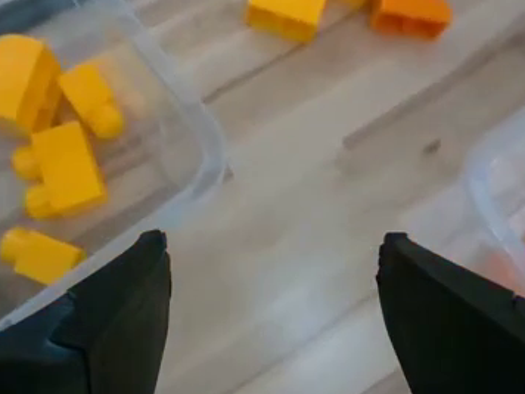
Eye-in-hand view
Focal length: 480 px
Which direction, left or right, aligns the end effector with the small yellow block at (40,256)? Format: JSON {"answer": "left"}
How far from the camera would you say the small yellow block at (40,256) is? I need it in inches. Format: JSON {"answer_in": 13.6}
Looking through the wrist camera, do I go up or down to face the small yellow block at (40,256) head-on? Format: JSON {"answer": "down"}
